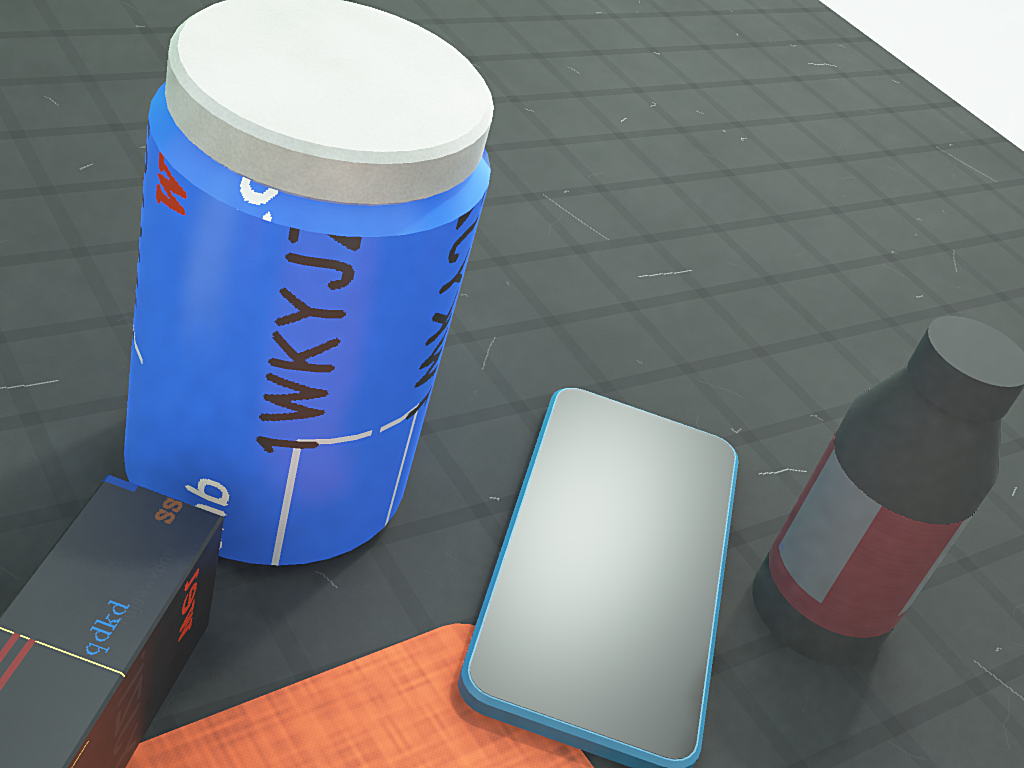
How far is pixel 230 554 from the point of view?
1.203 ft

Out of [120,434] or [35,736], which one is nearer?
[35,736]

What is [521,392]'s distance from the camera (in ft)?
1.53

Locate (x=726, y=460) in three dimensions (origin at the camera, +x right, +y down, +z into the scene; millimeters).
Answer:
(76, 27, 453)

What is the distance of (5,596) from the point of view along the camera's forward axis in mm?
347

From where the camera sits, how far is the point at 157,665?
1.023 ft

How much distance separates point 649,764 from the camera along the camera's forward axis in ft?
1.15

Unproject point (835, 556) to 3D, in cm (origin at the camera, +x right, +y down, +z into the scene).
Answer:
(9.6, 5.1, 37.9)

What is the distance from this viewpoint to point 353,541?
1.244ft

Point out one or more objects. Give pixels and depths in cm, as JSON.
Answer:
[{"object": "phone", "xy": [608, 586], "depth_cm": 39.3}]

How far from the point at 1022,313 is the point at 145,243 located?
1.427ft

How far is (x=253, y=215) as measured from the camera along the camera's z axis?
294 mm

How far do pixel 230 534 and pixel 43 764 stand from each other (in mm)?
106

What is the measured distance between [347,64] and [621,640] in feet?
0.60

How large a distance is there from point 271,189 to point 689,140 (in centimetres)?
39.5

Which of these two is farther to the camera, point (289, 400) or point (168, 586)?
point (289, 400)

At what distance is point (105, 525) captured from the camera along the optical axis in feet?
1.03

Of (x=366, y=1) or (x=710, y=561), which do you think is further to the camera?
(x=366, y=1)
